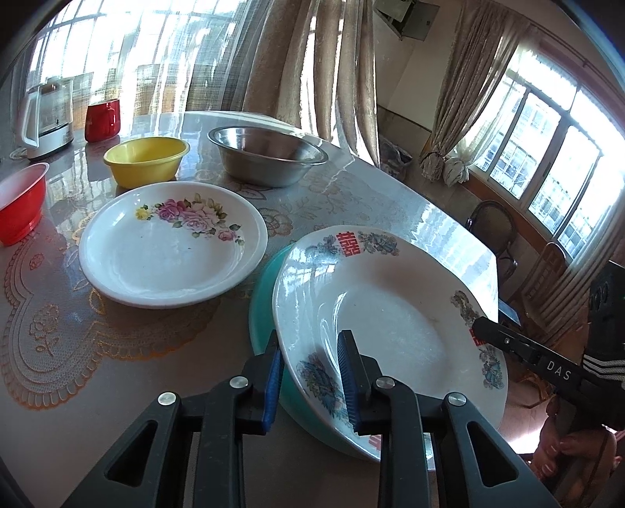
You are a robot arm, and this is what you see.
Would you say the surface at 400,93 is behind the surface at 280,240, depth-wise, from the camera's view?
[A] No
[B] Yes
[B]
I'd like to know the distance between the surface at 389,450 and the surface at 280,240.
[A] 0.205 m
[B] 0.120 m
[C] 0.041 m
[D] 0.070 m
[A]
Which is closer: the surface at 243,356, the surface at 313,124?
[A] the surface at 313,124
[B] the surface at 243,356
[B]
If I'm looking through this camera, how far away is the surface at 367,333?
[A] 0.119 m
[B] 0.167 m
[B]
Guess how far the surface at 321,140 is from the lens.
[A] 0.162 m
[B] 1.344 m
[C] 0.663 m
[D] 0.327 m
[C]
How much distance separates the camera from the surface at 389,450?
[A] 0.106 m
[B] 0.049 m
[B]
Could you work out the distance between the surface at 321,140 and the surface at 313,124?
[A] 0.410 m
[B] 0.853 m
[C] 0.591 m
[D] 1.230 m
[A]
